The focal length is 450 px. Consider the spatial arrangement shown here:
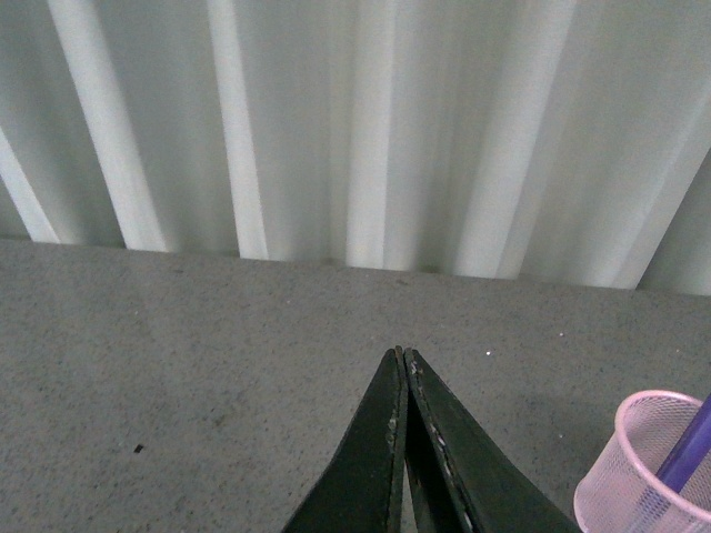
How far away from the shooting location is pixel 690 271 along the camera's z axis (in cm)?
58.1

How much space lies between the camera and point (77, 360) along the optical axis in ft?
1.41

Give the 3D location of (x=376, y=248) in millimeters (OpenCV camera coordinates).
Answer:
(26, -31, 561)

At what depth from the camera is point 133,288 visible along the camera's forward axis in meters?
0.53

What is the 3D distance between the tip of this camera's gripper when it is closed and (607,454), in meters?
0.27

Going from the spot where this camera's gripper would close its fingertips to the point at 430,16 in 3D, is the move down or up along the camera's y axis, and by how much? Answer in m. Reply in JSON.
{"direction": "up", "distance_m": 0.262}

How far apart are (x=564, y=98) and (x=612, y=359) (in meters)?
0.28

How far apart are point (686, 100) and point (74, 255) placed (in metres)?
0.73

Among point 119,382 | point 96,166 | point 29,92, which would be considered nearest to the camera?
point 119,382

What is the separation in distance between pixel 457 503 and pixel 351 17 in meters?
0.47

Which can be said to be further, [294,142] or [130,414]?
[294,142]

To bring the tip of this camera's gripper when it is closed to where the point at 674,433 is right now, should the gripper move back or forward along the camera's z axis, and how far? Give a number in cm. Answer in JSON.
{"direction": "forward", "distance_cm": 19.8}

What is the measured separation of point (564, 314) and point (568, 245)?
116 millimetres

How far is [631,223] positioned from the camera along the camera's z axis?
0.52 meters

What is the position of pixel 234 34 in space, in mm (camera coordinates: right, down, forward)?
(-115, -226, 417)

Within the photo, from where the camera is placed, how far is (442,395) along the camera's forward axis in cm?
8.1

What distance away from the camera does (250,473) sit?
339mm

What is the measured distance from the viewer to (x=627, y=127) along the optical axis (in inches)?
19.02

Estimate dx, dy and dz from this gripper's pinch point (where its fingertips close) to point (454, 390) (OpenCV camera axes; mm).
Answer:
(85, 89, 317)

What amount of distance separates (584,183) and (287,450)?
45.9 cm

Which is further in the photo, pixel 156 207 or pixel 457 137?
pixel 156 207

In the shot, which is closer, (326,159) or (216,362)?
(216,362)

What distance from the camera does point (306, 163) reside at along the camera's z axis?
538 mm

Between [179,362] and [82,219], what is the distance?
31.2 cm

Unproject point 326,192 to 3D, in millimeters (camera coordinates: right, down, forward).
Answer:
(-38, -104, 572)

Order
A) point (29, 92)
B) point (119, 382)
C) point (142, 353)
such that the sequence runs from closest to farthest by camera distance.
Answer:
point (119, 382)
point (142, 353)
point (29, 92)

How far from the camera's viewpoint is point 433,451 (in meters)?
0.07
